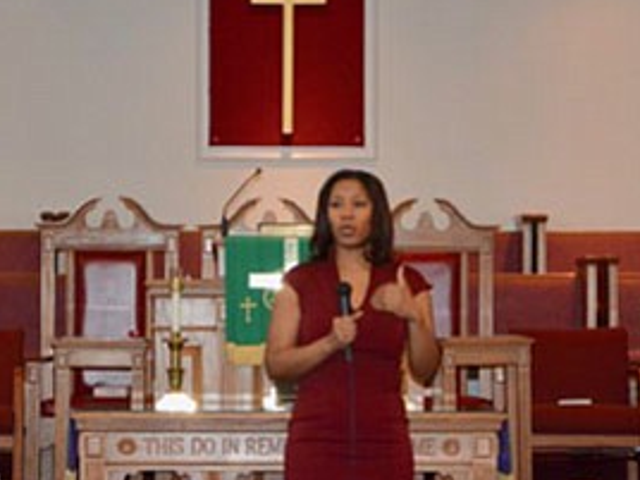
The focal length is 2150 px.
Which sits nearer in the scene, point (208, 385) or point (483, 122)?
point (208, 385)

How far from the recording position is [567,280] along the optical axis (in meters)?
11.1

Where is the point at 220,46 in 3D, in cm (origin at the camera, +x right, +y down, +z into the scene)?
(-56, -110, 1227)

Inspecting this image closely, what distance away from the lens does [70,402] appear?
9.17m

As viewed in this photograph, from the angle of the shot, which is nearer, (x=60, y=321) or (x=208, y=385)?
(x=208, y=385)

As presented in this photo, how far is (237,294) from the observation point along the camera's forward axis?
816 cm

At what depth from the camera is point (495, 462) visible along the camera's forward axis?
23.4 ft

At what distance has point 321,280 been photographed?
212 inches

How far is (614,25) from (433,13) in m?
1.04

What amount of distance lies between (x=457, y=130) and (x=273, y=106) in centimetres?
106

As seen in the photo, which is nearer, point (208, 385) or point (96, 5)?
point (208, 385)

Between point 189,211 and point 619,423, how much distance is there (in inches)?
150

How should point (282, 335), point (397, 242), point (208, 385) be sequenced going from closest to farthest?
1. point (282, 335)
2. point (208, 385)
3. point (397, 242)

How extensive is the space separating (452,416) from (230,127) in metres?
5.36

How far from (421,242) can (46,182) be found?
102 inches

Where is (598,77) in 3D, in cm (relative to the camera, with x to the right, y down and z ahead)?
(159, -93, 1232)

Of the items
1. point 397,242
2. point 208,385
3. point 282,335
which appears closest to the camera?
point 282,335

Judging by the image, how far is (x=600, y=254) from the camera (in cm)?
1206

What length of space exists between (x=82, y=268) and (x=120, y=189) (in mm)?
1220

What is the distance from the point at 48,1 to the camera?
484 inches

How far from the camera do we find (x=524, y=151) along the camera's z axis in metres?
12.3

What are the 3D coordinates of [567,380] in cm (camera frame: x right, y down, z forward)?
(110, 63, 956)

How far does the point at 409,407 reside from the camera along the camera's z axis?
7.51 metres
